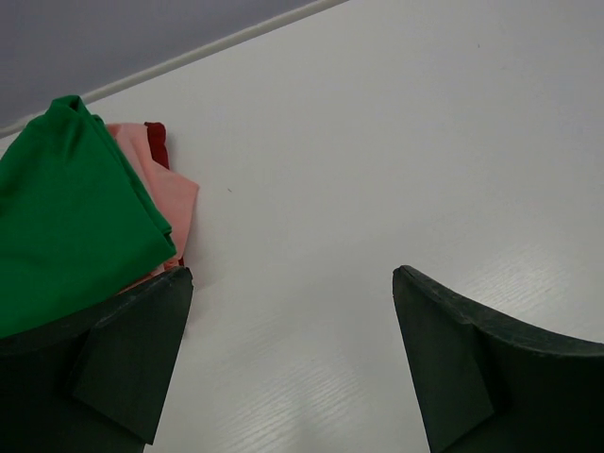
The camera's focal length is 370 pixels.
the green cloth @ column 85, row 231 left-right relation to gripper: Left
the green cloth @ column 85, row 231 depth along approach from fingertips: 10.8 cm
